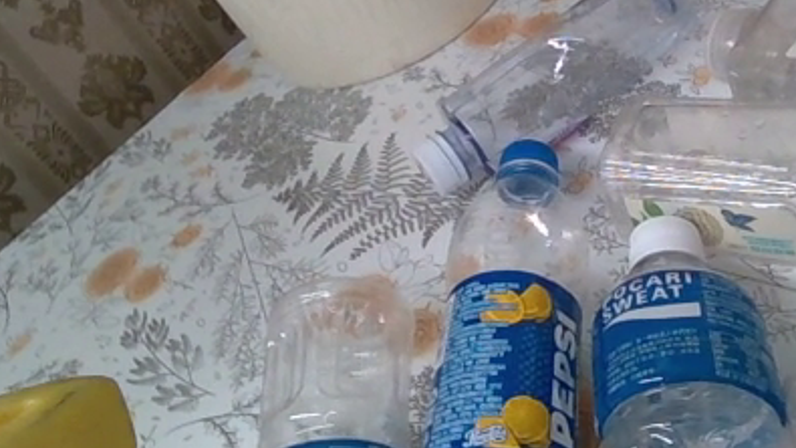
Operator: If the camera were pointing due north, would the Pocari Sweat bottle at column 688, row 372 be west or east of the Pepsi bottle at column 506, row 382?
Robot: east
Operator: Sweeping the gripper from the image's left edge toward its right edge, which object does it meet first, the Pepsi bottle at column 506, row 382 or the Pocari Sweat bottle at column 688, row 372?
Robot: the Pepsi bottle
